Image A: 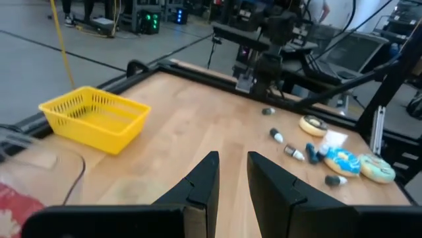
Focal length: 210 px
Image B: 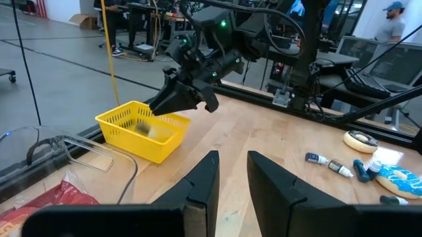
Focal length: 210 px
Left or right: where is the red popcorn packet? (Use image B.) Left
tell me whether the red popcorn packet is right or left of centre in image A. Left
